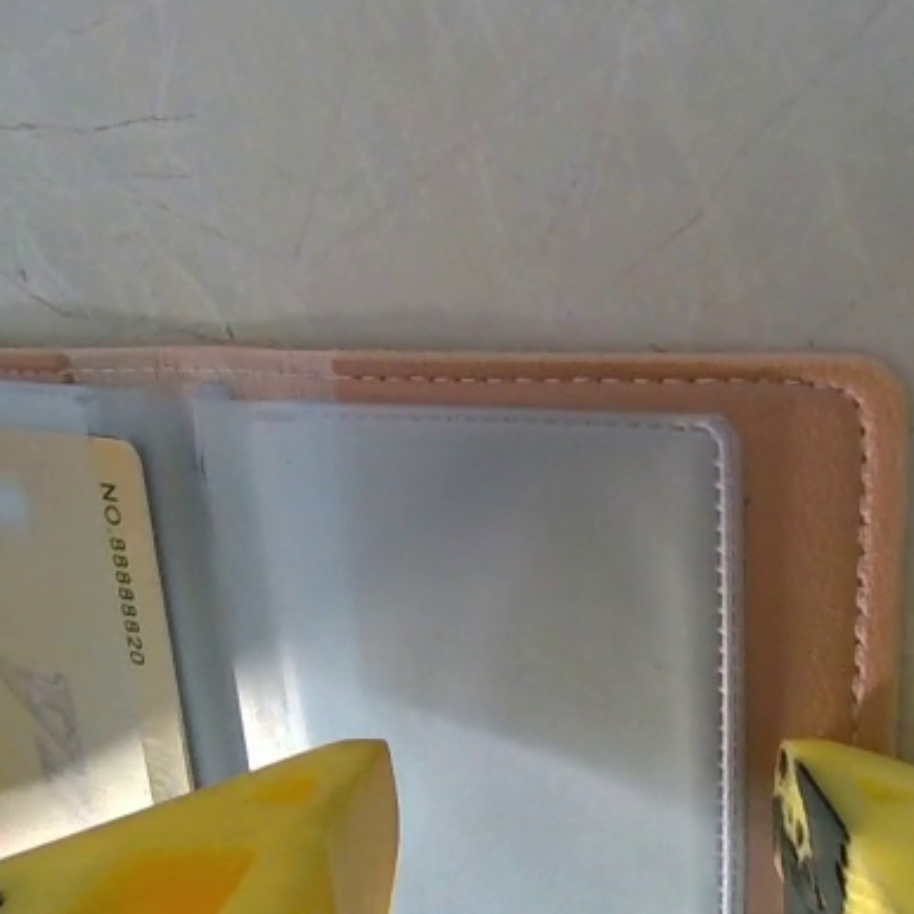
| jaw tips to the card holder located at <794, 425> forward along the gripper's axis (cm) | 1.1 |
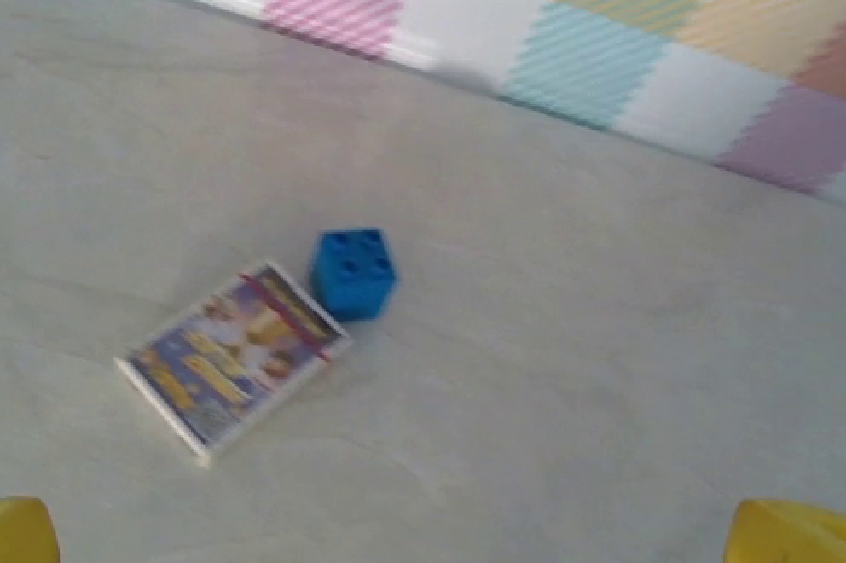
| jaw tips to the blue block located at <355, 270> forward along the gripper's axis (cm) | 21.8 |
